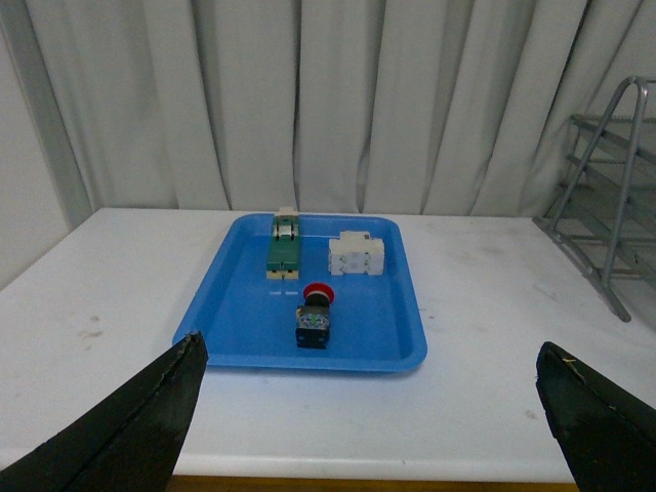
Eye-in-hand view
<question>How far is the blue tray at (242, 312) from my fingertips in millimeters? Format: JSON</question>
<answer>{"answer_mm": 435}</answer>
